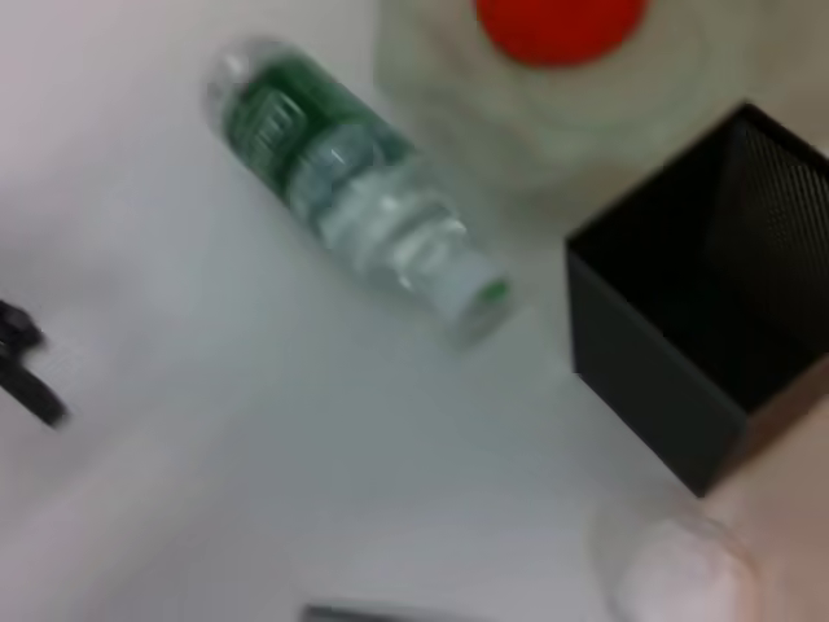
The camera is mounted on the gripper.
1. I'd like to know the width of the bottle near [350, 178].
58 mm
